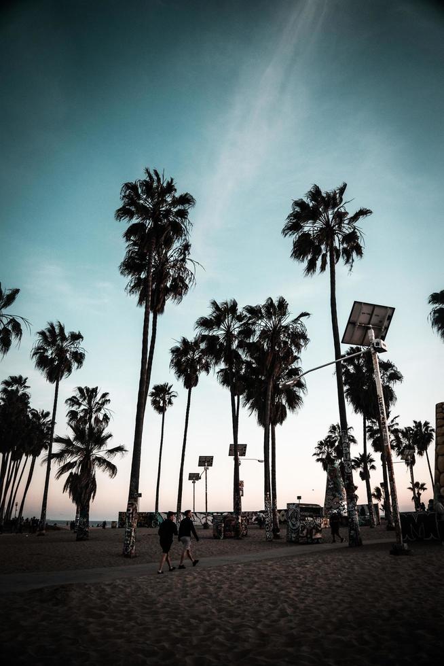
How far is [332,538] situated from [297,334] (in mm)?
13446

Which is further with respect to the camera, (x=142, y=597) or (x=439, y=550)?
(x=439, y=550)

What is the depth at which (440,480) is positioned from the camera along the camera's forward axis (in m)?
21.6

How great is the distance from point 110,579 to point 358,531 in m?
12.2

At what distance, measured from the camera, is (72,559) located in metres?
17.0

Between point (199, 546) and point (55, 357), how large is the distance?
2277cm

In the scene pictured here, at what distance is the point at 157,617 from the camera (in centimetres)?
706

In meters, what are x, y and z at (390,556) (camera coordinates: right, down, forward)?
(5.49, 7.25, 13.61)

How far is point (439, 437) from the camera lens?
73.3 feet

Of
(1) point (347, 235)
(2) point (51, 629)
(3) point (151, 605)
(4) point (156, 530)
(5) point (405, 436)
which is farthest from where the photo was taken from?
(5) point (405, 436)

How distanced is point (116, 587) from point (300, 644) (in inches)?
205

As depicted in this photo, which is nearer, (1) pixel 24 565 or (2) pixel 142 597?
(2) pixel 142 597

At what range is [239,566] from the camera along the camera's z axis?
12906 mm

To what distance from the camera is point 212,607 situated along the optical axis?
7.85 m

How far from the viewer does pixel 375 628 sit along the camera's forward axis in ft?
20.6

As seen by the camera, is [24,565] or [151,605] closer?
[151,605]

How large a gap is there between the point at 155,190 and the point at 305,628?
799 inches

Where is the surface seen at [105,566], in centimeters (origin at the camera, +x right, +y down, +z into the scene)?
(-415, 831, 1491)

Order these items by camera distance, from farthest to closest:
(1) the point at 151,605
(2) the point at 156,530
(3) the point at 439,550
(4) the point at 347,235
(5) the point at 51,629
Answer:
(2) the point at 156,530 → (4) the point at 347,235 → (3) the point at 439,550 → (1) the point at 151,605 → (5) the point at 51,629

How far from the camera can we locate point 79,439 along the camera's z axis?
3106 centimetres

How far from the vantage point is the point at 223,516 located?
97.4 feet

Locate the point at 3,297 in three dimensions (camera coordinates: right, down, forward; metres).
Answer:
(-13.61, -2.22, 26.02)

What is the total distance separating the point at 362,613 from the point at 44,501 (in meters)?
32.9
